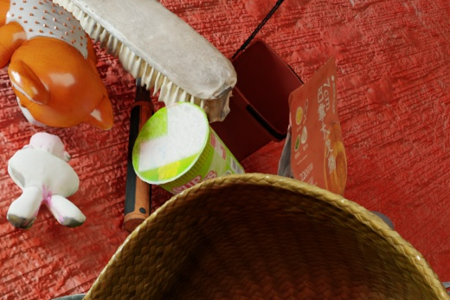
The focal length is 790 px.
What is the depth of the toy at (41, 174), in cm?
80.2
